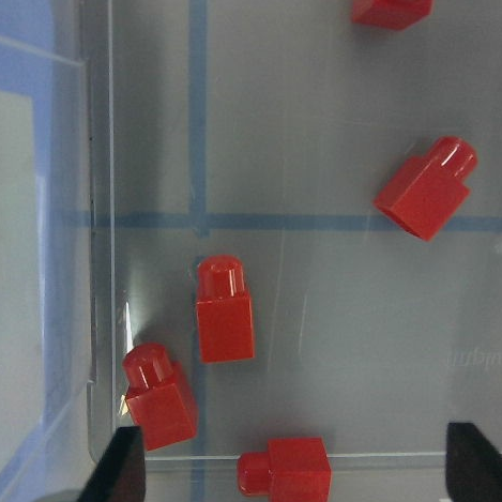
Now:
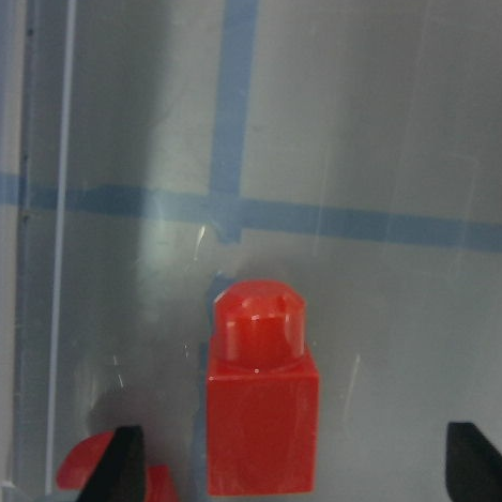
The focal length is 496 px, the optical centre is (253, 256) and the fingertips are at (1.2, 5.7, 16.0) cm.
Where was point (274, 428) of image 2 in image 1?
[231, 326]
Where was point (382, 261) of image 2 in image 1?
[283, 241]
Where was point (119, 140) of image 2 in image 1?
[140, 189]
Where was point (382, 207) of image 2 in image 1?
[280, 211]
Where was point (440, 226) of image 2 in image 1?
[312, 219]
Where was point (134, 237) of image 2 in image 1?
[152, 238]
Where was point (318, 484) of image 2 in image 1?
[257, 355]
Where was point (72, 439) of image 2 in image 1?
[125, 349]
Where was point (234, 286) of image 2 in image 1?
[207, 258]
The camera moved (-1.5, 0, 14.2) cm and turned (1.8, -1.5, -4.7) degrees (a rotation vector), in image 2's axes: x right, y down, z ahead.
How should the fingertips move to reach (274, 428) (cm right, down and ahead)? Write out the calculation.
In image 1: (231, 326)
Lens distortion: small
With the camera's turn undone = (231, 326) rotated by (-1.8, 1.5, 4.7) degrees = (238, 340)
Parallax in y = 340 - 428 = -88 px
Pixels from centre = 340 - 256 = 84 px
Depth = (focal length * move down - pixels from centre * move ahead) / parallax = (496 * 0 - 84 * 14.2) / (-88) = (0 - 1192.8) / (-88) = -1192.8 / (-88) = 13.6 cm
Right of the camera = (x - centre x) * depth / focal length = (274 - 253) * 13.6 / 496 = 0.6 cm
Down from the camera = (y - centre y) * depth / focal length = (428 - 256) * 13.6 / 496 = 4.7 cm
From the fingertips = (right, down, depth) - fingertips = (0.6, 4.7, 13.6) - (1.2, 5.7, 16.0) = (-0.6, -1.0, -2.4) cm
If I closed now, would that point be between the fingertips? maybe
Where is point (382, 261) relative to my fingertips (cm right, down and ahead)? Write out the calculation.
In image 1: (283, 241)
Lens distortion: small
With the camera's turn undone = (283, 241) rotated by (-1.8, 1.5, 4.7) degrees = (297, 260)
Parallax in x = 297 - 382 = -85 px
Pixels from centre = 297 - 253 = 44 px
Depth = (focal length * move right - pixels from centre * move ahead) / parallax = (496 * (-1.5) - 44 * 14.2) / (-85) = (-744 - 624.8) / (-85) = -1368.8 / (-85) = 16.1 cm
Right of the camera = (x - centre x) * depth / focal length = (382 - 253) * 16.1 / 496 = 4.2 cm
Down from the camera = (y - centre y) * depth / focal length = (261 - 256) * 16.1 / 496 = 0.2 cm
From the fingertips = (right, down, depth) - fingertips = (4.2, 0.2, 16.1) - (1.2, 5.7, 16.0) = (3.0, -5.5, 0.1) cm
If I closed now, would that point be between the fingertips? no
